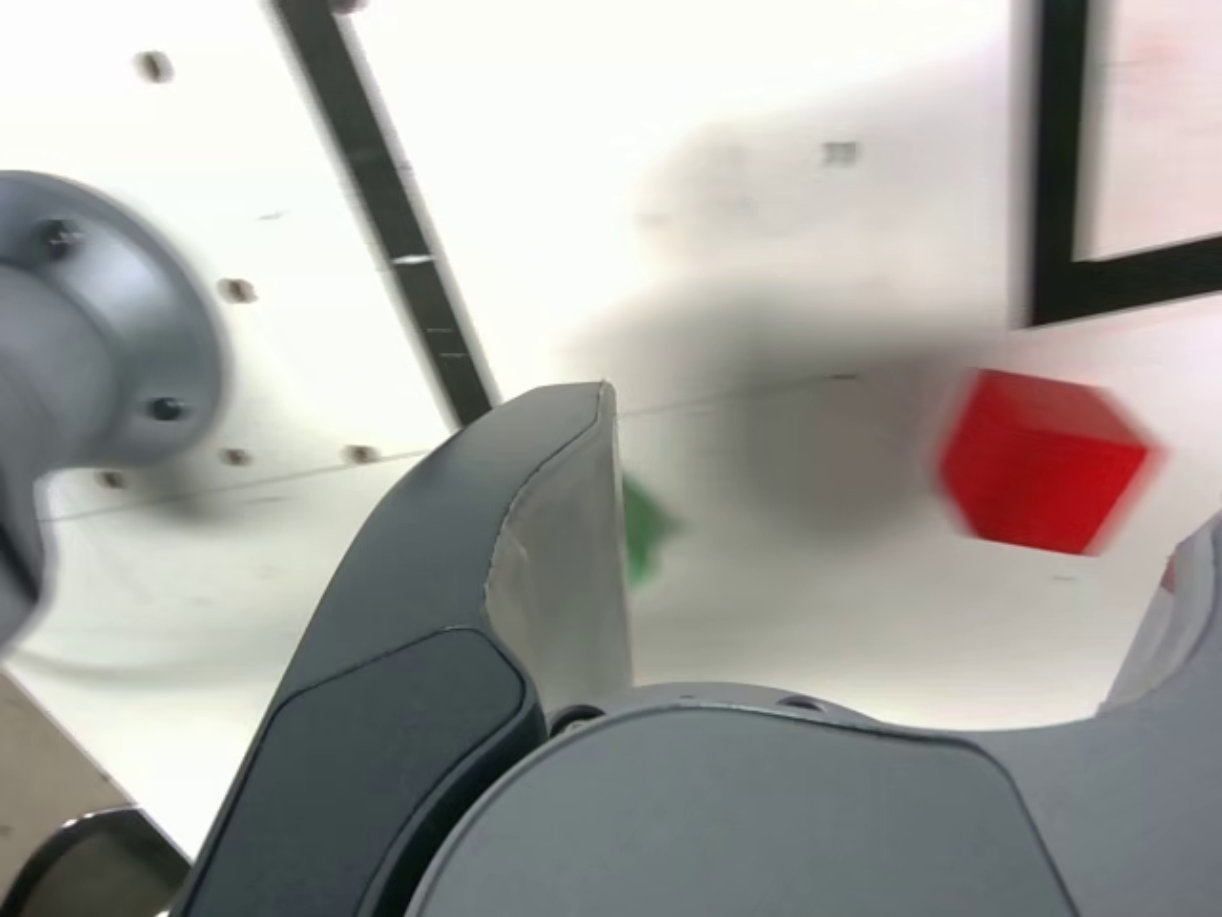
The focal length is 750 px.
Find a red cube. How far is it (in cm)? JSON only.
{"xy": [1043, 463], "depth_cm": 20.8}
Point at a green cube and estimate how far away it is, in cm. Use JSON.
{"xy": [648, 532], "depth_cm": 28.6}
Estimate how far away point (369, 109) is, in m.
0.213
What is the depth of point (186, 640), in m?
0.346
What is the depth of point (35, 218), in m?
0.225
